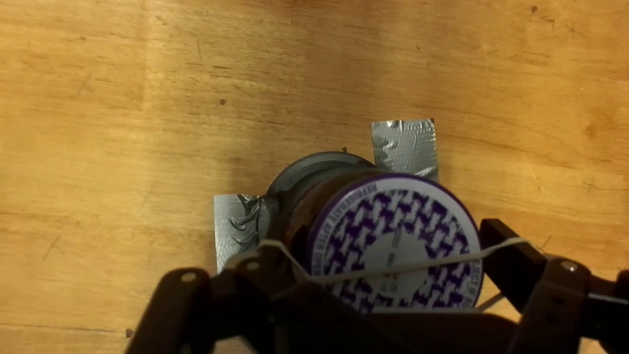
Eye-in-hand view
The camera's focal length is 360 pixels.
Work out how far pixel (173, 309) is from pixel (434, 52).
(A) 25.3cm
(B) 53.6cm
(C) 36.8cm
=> A
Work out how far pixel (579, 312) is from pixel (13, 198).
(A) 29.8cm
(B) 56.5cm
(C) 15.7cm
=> A
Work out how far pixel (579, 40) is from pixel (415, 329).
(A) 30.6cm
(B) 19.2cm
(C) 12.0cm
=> A
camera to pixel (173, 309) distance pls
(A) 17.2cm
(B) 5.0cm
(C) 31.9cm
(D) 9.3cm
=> D
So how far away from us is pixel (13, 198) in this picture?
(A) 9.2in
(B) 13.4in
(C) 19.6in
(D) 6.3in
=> A
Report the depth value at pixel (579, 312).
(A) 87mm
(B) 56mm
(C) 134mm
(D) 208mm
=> A
